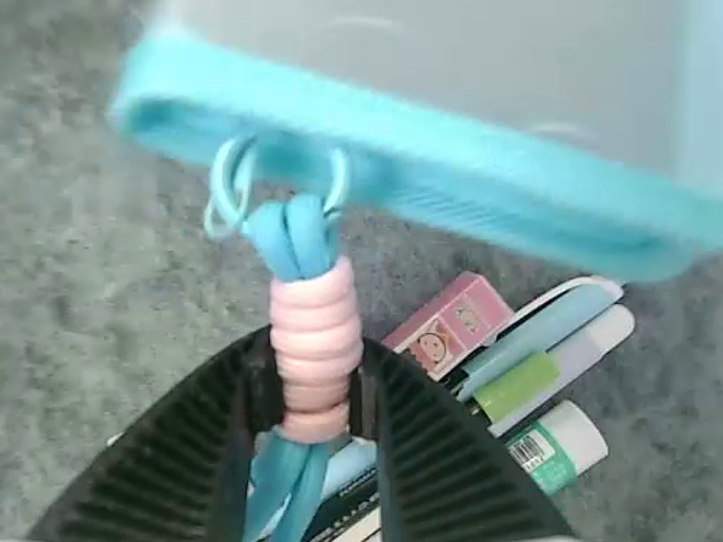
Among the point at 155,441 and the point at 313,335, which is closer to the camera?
the point at 155,441

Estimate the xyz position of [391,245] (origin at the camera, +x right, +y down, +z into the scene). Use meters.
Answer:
(0.009, -0.008, 0.196)

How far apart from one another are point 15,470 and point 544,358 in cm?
15.5

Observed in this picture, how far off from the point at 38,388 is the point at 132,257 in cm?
4.6

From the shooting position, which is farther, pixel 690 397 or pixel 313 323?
pixel 690 397

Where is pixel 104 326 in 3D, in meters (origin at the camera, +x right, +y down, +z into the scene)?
(-0.073, 0.016, 0.187)

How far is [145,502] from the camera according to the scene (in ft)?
0.283

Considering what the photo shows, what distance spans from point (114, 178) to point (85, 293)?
1.33 inches

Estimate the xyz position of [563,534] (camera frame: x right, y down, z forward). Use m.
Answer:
(0.025, 0.033, 0.083)

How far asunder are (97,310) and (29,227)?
0.029 metres

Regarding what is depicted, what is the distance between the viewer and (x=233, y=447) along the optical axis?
0.331 feet

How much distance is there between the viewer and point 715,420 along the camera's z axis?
0.215 metres

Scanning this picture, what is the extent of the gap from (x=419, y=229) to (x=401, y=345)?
0.036m

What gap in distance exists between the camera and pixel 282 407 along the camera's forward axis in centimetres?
12.6

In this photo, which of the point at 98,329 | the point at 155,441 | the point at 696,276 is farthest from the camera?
the point at 696,276

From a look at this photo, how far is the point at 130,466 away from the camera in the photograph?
0.092 m

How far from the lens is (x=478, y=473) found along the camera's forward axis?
9.4 centimetres

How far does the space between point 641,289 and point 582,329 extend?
0.027m

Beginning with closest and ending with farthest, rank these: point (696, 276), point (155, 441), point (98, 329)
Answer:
1. point (155, 441)
2. point (98, 329)
3. point (696, 276)

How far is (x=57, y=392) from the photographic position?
0.187 metres

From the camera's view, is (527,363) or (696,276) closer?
(527,363)

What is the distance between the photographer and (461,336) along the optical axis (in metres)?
0.186

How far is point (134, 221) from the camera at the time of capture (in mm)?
185
